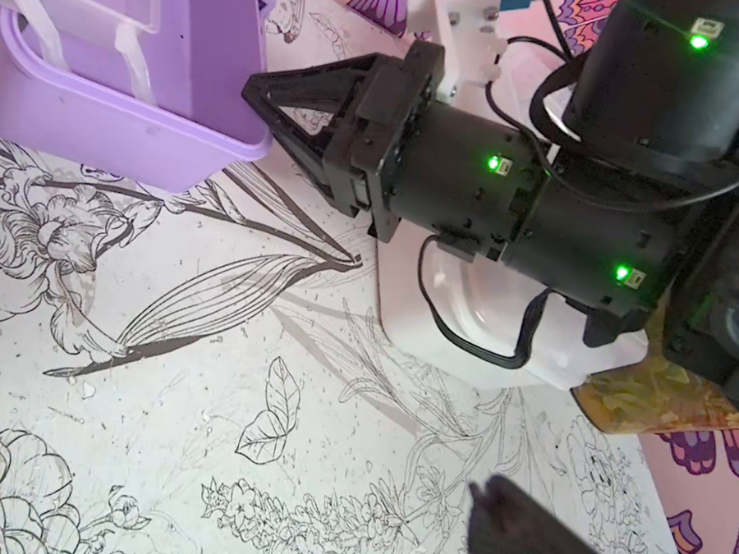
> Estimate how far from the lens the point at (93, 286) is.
Roughly 26.6 cm
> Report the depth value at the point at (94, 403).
Roughly 25.4 cm
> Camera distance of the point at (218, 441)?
Roughly 30.8 cm
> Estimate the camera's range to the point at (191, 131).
Roughly 25.3 cm
